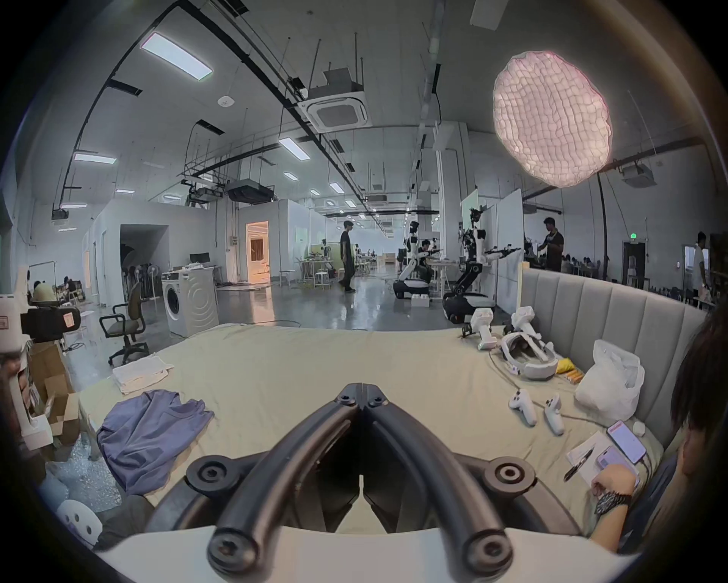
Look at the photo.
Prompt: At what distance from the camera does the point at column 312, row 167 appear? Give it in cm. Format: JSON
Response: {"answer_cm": 701.8}

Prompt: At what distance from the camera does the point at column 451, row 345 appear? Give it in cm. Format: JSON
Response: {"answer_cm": 95.6}

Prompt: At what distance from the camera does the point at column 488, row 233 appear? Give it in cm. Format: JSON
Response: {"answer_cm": 343.8}

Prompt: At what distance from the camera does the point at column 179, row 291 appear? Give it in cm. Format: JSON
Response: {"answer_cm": 195.8}

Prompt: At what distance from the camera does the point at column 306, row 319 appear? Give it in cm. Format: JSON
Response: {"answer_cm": 314.2}

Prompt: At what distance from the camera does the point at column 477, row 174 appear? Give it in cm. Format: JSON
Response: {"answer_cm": 628.5}

